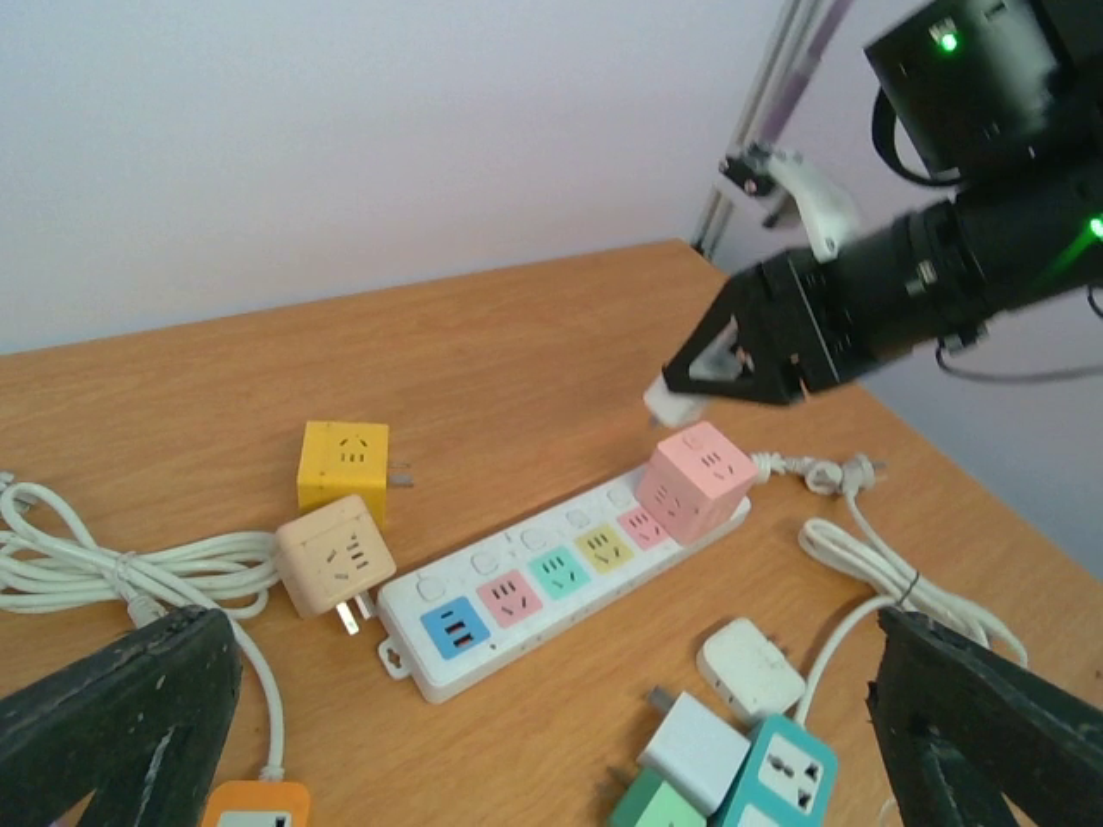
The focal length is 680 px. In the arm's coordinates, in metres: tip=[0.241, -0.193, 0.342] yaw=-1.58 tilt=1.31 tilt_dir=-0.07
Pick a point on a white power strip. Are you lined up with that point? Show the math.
White power strip: pixel (479, 607)
Where the gripper would land, going straight down: below the picture
Error right in the picture ~ 0.017 m
Error up in the picture ~ 0.193 m
Picture right, in the arm's axes = (cos(yaw), sin(yaw)) = (cos(-1.58), sin(-1.58)) = (-0.009, -1.000)
Picture up, in the arm's axes = (-sin(yaw), cos(yaw)) = (1.000, -0.009)
Move = error right * picture right + error up * picture up = 0.017 * (-0.009, -1.000) + 0.193 * (1.000, -0.009) = (0.193, -0.019) m
Target = tip + move = (0.241, -0.193) + (0.193, -0.019) = (0.434, -0.212) m
Length of the move = sqrt(0.193**2 + (-0.019)**2) = 0.194 m
Lined up (within 0.02 m)? 0.194 >= 0.02, so no
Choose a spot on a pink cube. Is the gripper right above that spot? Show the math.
Pink cube: pixel (695, 483)
Where the gripper would land, going straight down: below the picture
Error right in the picture ~ 0.153 m
Error up in the picture ~ 0.272 m
Picture right, in the arm's axes = (cos(yaw), sin(yaw)) = (cos(-1.58), sin(-1.58)) = (-0.009, -1.000)
Picture up, in the arm's axes = (-sin(yaw), cos(yaw)) = (1.000, -0.009)
Move = error right * picture right + error up * picture up = 0.153 * (-0.009, -1.000) + 0.272 * (1.000, -0.009) = (0.271, -0.155) m
Target = tip + move = (0.241, -0.193) + (0.271, -0.155) = (0.512, -0.348) m
Length of the move = sqrt(0.271**2 + (-0.155)**2) = 0.312 m
Lined up (within 0.02 m)? 0.312 >= 0.02, so no
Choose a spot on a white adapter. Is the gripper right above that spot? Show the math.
White adapter: pixel (741, 664)
Where the gripper would land, going straight down: below the picture
Error right in the picture ~ 0.200 m
Error up in the picture ~ 0.181 m
Picture right, in the arm's axes = (cos(yaw), sin(yaw)) = (cos(-1.58), sin(-1.58)) = (-0.009, -1.000)
Picture up, in the arm's axes = (-sin(yaw), cos(yaw)) = (1.000, -0.009)
Move = error right * picture right + error up * picture up = 0.200 * (-0.009, -1.000) + 0.181 * (1.000, -0.009) = (0.179, -0.202) m
Target = tip + move = (0.241, -0.193) + (0.179, -0.202) = (0.420, -0.395) m
Length of the move = sqrt(0.179**2 + (-0.202)**2) = 0.270 m
Lined up (within 0.02 m)? 0.270 >= 0.02, so no
